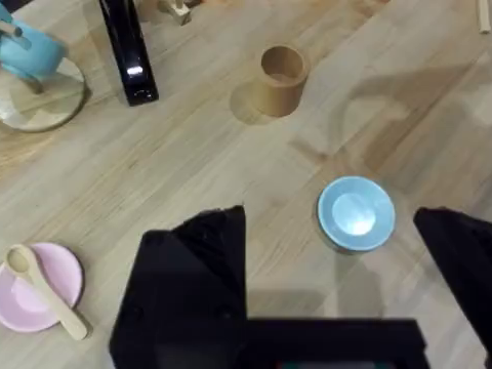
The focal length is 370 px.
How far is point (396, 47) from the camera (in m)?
0.473
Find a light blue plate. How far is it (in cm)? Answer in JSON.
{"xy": [355, 204], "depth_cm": 39.1}
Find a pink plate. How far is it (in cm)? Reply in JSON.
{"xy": [22, 312], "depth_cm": 33.4}
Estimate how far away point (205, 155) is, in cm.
40.6
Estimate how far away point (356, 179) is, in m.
0.393
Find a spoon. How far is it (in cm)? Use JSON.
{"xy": [22, 262], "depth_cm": 34.0}
